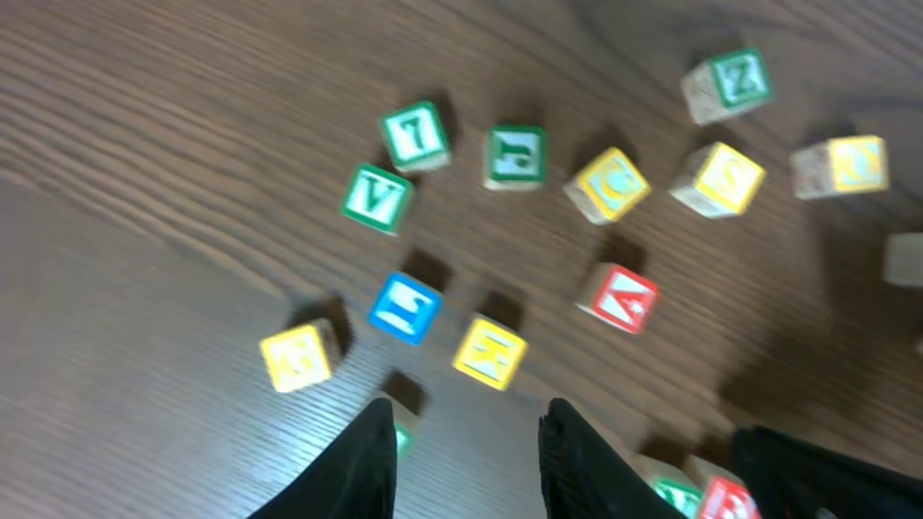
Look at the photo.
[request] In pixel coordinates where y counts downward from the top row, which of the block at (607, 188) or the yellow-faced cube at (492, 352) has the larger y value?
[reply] the yellow-faced cube
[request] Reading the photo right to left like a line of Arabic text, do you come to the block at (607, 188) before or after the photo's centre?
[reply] before
